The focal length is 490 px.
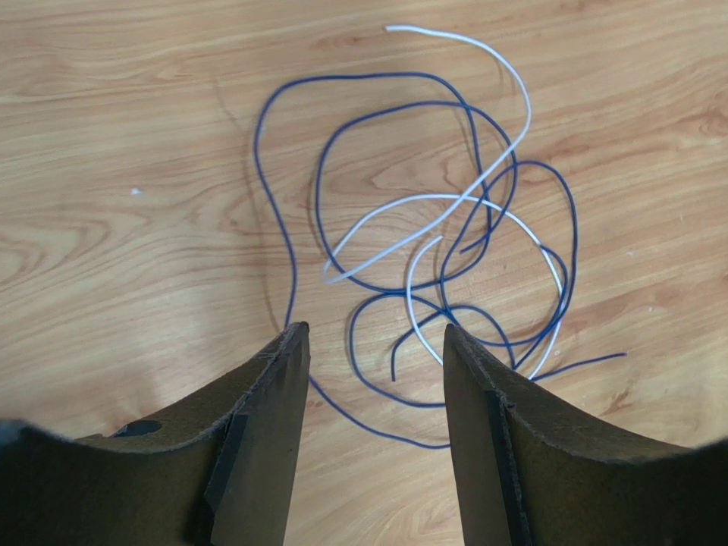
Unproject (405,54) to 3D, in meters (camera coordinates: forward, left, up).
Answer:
(0.246, -0.021, 0.109)

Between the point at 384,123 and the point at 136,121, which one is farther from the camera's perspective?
the point at 384,123

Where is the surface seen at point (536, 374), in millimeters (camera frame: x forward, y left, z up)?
(289, -103, -61)

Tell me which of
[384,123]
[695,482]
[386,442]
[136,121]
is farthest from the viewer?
[386,442]

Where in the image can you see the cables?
(431, 200)

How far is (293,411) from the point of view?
0.117 metres

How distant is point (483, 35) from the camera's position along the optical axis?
0.253 metres

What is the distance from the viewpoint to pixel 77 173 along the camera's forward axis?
22.1cm

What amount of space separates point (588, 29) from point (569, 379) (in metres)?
0.201

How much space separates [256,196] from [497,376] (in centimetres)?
16.9

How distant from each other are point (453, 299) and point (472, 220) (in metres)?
0.045

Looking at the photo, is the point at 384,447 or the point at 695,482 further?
the point at 384,447

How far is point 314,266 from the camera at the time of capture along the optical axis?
0.821ft

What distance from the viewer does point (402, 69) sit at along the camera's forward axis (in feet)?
0.809

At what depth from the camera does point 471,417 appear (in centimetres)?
10.2

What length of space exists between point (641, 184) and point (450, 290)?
134 mm

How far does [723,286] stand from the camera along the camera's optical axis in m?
0.312

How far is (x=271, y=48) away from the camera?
231 mm
